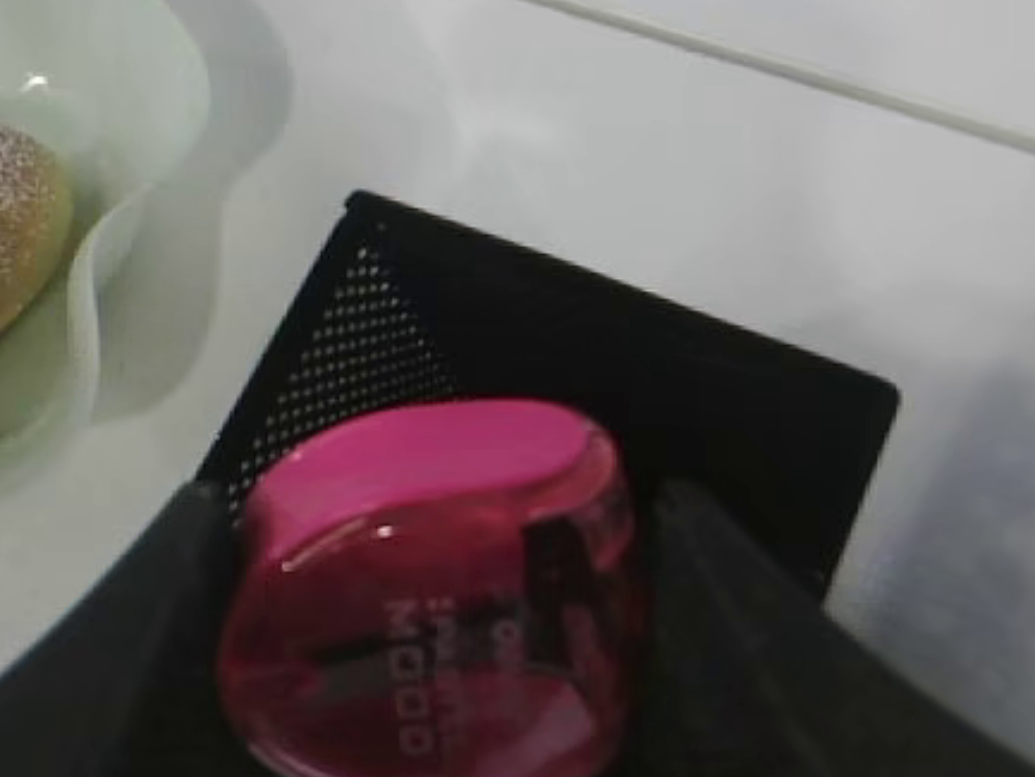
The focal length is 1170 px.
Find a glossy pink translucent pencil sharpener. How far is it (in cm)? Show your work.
Position in the image: (433, 625)
Edge pixels: (235, 603), (641, 603)
Size in pixels = 641 - 235 = 406 px
Physical size ≈ 3.7 cm
Depth = focal length · physical size / size in pixels = 1170 · 3.7 / 406 = 10.7 cm
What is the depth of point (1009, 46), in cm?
26.1
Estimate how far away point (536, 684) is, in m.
0.111
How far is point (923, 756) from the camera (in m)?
0.072
